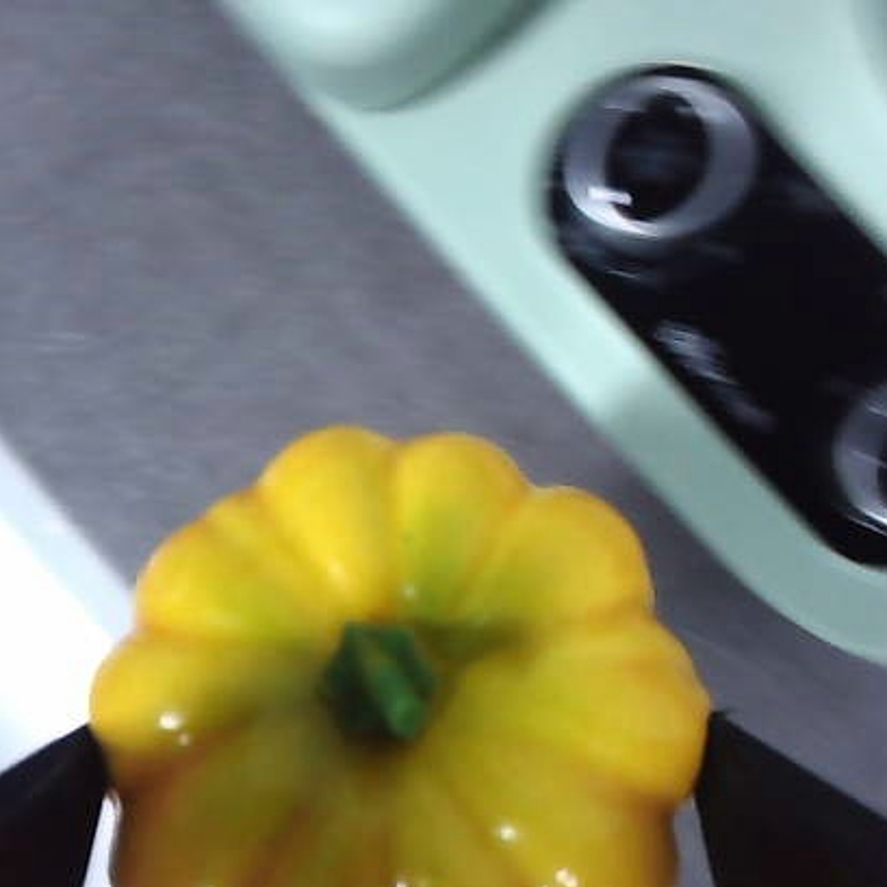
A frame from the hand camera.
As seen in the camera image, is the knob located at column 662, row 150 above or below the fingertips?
above

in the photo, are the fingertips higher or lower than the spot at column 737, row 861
higher

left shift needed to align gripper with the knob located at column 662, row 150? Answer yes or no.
no

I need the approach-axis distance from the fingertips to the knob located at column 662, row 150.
11.3 centimetres

